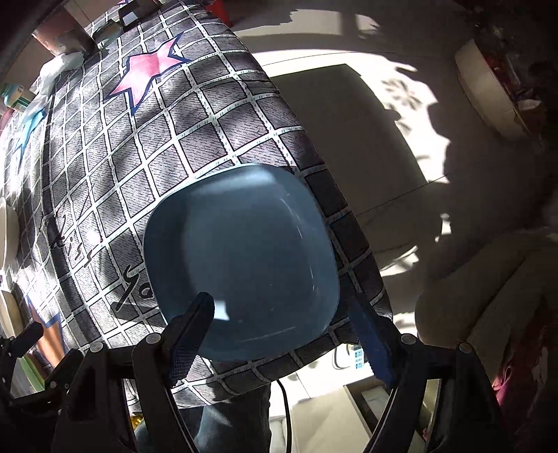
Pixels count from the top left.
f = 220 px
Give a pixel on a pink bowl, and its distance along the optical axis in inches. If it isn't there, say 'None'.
None
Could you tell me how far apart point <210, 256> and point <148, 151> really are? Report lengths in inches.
4.0
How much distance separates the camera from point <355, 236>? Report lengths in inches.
6.1
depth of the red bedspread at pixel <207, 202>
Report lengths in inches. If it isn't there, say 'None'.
None
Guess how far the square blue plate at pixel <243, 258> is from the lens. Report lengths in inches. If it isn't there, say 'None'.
5.8
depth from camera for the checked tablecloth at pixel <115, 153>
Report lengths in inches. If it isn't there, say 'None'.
5.7
